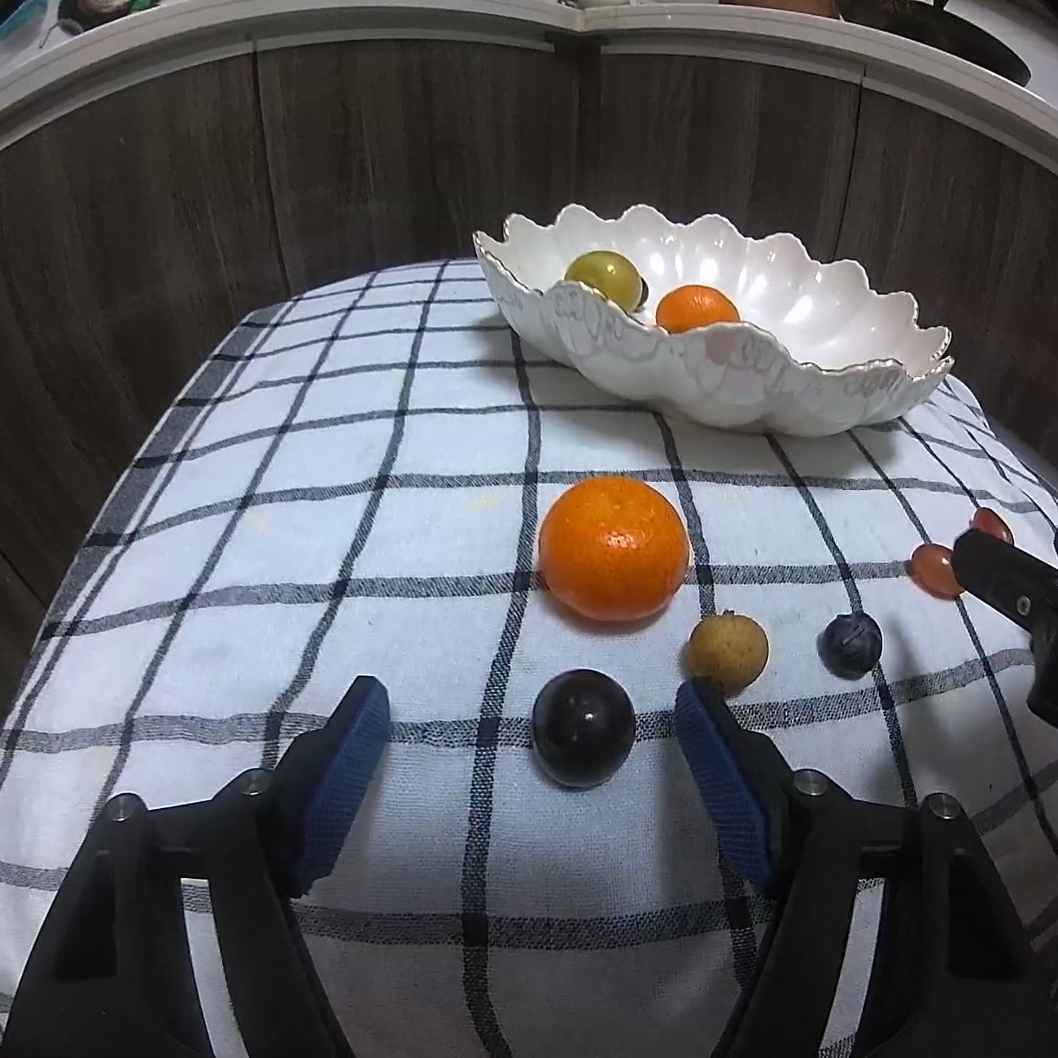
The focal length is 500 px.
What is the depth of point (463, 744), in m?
0.12
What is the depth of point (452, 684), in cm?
13.7
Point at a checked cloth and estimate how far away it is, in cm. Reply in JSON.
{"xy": [335, 504], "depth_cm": 18.7}
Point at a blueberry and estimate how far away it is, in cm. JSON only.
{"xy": [851, 640], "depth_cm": 13.1}
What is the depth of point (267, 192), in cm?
33.0
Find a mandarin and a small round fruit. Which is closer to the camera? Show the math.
Mandarin: at (611, 545), depth ≈ 13.3 cm
Small round fruit: at (584, 721), depth ≈ 10.7 cm
Comparison: 10.7 < 13.3
Closer: small round fruit
